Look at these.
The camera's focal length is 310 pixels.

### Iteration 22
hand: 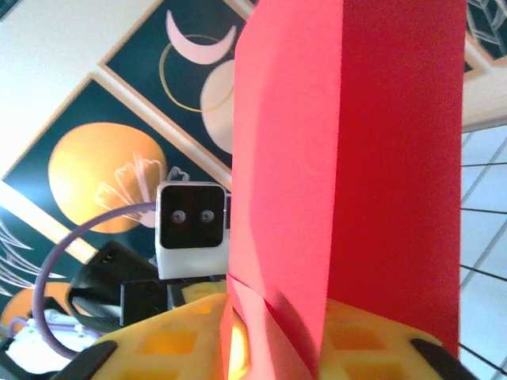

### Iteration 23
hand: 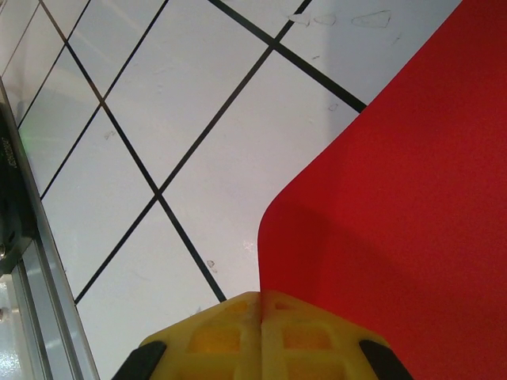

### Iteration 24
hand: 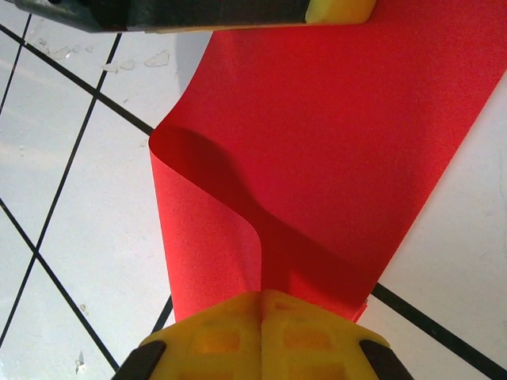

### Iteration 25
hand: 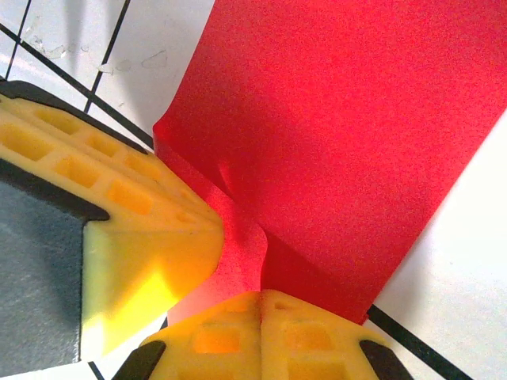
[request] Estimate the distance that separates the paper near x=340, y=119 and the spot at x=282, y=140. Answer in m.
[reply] 0.019 m
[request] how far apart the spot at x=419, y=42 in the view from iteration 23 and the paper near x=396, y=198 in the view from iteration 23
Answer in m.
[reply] 0.060 m
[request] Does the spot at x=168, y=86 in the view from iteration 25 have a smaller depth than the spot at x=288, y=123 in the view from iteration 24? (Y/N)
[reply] N
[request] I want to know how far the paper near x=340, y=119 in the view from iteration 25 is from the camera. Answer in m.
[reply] 0.087 m
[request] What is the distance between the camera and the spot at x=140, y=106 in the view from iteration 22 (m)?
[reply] 0.741 m
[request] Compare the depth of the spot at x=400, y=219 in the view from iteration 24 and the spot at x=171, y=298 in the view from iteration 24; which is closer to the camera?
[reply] The spot at x=400, y=219 in the view from iteration 24
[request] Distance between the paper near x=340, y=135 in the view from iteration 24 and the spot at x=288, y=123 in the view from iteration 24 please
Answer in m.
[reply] 0.018 m
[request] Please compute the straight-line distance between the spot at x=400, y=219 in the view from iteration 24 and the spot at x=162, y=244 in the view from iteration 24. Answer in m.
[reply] 0.092 m
